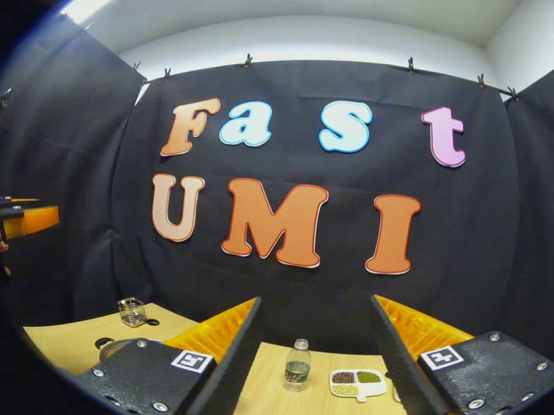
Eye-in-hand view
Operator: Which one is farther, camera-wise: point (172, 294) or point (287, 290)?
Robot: point (172, 294)
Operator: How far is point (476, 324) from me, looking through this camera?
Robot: 20.9 inches
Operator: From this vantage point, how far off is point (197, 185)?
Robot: 35.0 inches
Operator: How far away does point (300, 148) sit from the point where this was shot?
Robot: 30.5 inches
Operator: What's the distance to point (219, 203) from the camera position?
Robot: 33.7 inches
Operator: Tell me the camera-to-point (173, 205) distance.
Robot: 36.7 inches
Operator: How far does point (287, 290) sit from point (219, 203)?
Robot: 17.1 inches
